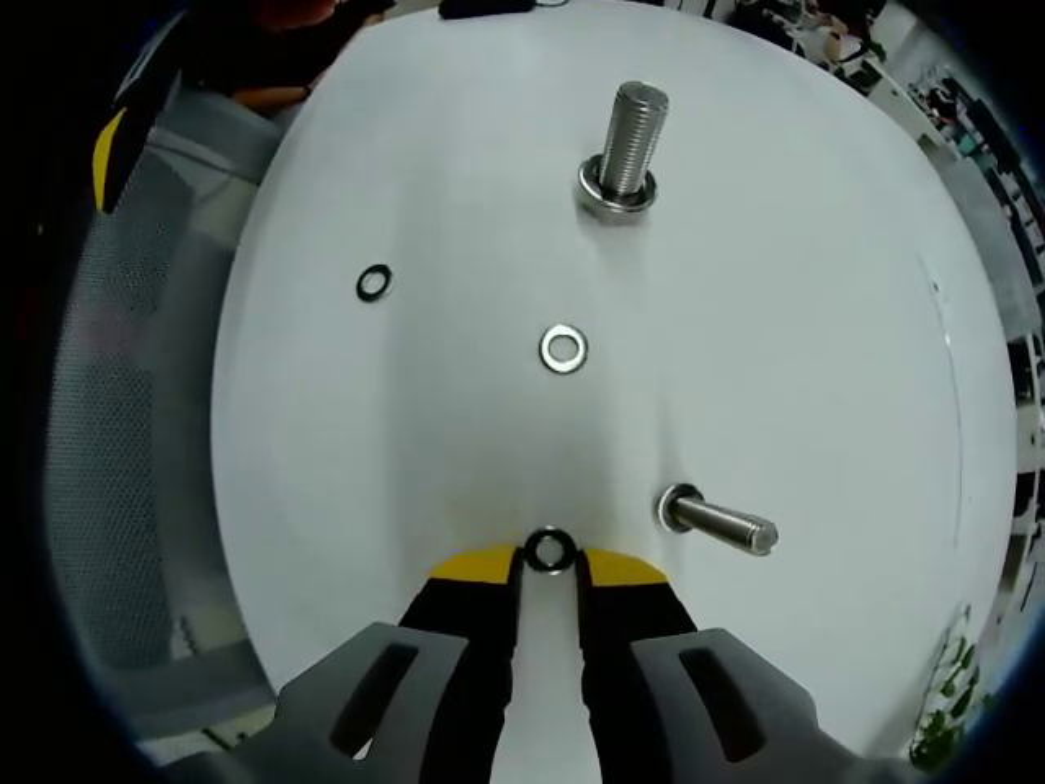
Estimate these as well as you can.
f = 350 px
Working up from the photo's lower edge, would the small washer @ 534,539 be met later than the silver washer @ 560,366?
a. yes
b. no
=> b
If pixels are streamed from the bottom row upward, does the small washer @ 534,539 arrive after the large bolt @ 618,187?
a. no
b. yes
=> a
